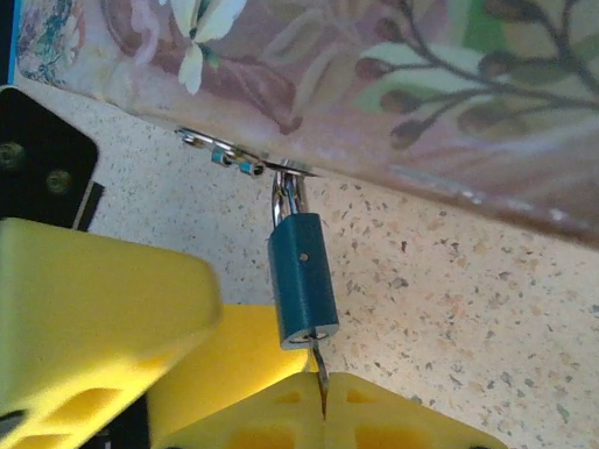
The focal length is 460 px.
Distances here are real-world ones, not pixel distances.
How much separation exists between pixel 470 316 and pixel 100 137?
11.72 inches

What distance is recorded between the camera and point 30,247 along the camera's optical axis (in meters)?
0.068

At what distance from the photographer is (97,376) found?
2.86 inches

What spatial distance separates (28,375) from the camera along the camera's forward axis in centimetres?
6.4

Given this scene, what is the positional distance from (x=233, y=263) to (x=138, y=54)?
124 mm

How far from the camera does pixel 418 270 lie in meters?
0.141

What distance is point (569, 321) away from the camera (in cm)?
11.0

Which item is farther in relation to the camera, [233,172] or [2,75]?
[2,75]

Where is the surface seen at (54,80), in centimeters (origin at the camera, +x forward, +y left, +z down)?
(13.3, 7.0, -4.1)

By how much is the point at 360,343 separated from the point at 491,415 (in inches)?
1.87

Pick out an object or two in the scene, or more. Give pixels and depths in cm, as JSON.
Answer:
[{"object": "thin grey metal key", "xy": [319, 377], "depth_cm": 8.7}, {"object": "dark blue metal padlock", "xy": [302, 277], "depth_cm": 9.0}]

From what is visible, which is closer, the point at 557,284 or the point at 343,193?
the point at 557,284

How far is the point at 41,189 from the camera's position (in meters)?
0.156

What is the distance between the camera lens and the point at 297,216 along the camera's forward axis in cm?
9.5

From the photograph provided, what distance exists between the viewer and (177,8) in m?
0.088

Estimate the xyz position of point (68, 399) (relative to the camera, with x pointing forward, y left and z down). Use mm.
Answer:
(78, 39, 30)

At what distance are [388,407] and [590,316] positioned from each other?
64 mm

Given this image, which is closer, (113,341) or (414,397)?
(113,341)
